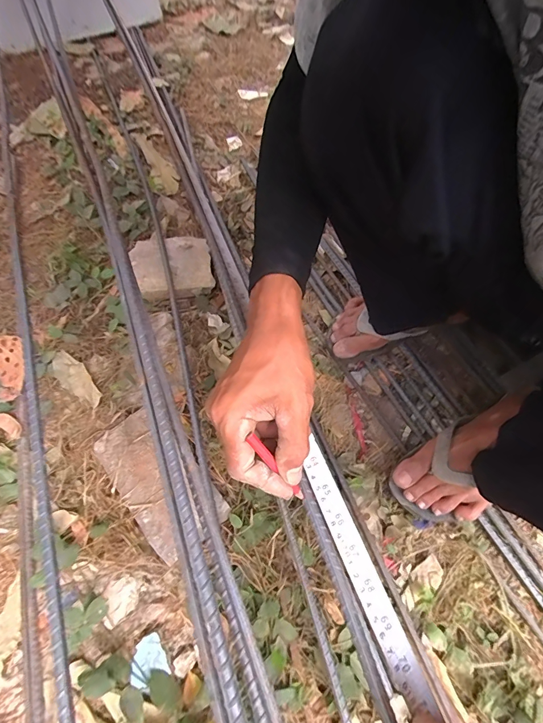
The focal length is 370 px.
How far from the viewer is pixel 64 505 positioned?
49.5 cm

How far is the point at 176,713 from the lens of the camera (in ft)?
1.247

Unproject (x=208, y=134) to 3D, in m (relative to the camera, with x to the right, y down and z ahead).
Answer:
(-0.151, -0.539, 0.876)

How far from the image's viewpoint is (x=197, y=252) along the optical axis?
691mm

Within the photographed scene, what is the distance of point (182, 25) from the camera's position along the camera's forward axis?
104.1 centimetres

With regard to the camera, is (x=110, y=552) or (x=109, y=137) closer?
(x=110, y=552)

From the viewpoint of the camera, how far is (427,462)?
48.2 centimetres

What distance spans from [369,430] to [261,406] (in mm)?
337

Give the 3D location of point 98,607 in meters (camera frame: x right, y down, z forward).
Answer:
(-0.189, 0.269, 0.403)

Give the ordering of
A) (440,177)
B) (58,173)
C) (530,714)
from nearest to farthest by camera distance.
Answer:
1. (440,177)
2. (530,714)
3. (58,173)

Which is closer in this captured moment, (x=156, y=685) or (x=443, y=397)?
(x=156, y=685)

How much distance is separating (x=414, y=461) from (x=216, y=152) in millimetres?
791

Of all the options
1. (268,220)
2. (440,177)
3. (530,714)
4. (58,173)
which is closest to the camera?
(440,177)

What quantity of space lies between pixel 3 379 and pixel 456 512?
0.690m

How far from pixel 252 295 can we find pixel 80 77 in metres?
1.019

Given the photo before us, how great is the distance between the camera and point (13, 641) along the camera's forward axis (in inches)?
16.78

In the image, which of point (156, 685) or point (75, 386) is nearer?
point (156, 685)

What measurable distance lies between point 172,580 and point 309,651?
182 mm

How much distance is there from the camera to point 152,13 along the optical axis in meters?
1.025

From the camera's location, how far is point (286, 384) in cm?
27.4

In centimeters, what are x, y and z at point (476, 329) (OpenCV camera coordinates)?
(34.3, -5.3, 61.8)

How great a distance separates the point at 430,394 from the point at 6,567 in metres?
0.631

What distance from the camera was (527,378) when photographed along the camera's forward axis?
1.225ft
